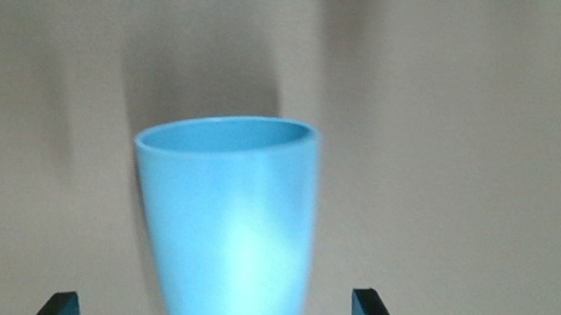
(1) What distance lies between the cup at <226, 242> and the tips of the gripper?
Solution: About 1.1 inches.
